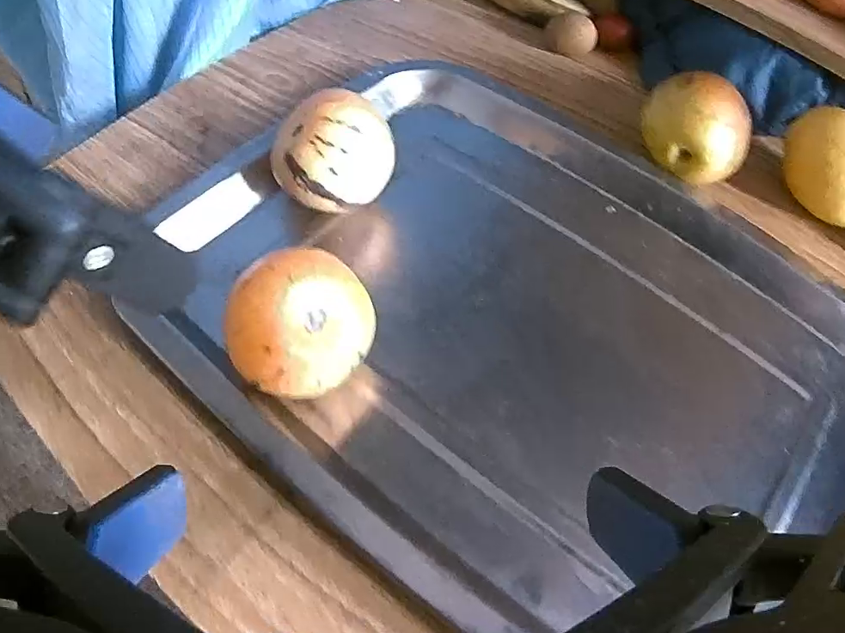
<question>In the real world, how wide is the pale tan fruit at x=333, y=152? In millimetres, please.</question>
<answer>approximately 47 millimetres</answer>
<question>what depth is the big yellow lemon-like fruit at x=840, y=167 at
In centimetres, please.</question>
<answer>approximately 23.8 centimetres</answer>
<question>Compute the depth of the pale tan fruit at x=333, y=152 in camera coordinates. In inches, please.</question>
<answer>approximately 9.1 inches</answer>
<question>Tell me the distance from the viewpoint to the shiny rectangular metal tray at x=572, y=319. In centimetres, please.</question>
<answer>approximately 23.9 centimetres</answer>
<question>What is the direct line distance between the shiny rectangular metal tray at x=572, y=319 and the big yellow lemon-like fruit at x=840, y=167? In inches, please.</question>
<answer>approximately 6.2 inches</answer>
